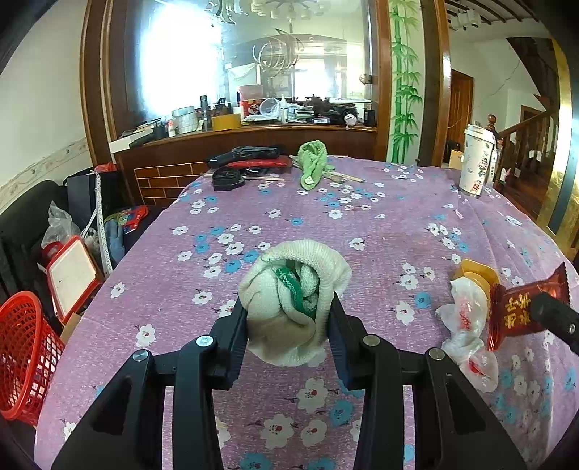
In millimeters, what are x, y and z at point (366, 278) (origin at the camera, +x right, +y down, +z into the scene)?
(86, 42, 232)

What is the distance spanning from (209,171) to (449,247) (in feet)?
1.799

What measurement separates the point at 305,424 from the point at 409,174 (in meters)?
0.613

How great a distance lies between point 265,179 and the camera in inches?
18.74

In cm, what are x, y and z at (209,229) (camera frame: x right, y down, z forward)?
(-11.8, -1.8, 32.2)

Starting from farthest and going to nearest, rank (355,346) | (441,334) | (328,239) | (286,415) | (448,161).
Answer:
(448,161) → (328,239) → (441,334) → (286,415) → (355,346)

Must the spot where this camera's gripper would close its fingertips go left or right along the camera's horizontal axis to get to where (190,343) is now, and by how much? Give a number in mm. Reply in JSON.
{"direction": "left", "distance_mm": 37}

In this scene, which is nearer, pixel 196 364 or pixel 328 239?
pixel 196 364

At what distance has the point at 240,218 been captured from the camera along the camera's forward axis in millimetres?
344

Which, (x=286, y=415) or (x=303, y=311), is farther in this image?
(x=286, y=415)

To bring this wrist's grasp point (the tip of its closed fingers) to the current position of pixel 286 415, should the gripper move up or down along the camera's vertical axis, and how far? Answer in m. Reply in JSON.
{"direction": "down", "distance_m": 0.090}

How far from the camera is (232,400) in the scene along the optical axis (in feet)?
0.429

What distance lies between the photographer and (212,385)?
0.063 metres

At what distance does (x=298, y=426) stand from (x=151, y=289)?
0.684ft

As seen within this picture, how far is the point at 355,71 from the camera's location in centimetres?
68.4

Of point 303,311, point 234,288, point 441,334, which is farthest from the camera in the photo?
point 234,288

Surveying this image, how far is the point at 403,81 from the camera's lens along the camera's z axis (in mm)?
651

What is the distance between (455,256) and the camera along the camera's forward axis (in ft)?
0.832

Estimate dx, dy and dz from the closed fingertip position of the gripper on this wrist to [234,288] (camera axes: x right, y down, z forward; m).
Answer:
(-0.056, 0.016, 0.096)

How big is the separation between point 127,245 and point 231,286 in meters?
0.747

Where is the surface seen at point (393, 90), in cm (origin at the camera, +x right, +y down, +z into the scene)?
(43.4, -61.8, 68.8)

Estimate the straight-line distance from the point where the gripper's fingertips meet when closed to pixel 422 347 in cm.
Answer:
13.7

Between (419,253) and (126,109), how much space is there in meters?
1.368

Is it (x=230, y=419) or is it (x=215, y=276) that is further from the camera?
(x=215, y=276)

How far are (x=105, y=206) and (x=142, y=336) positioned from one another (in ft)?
3.201

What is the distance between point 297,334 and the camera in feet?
0.316

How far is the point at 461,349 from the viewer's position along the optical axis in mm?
121
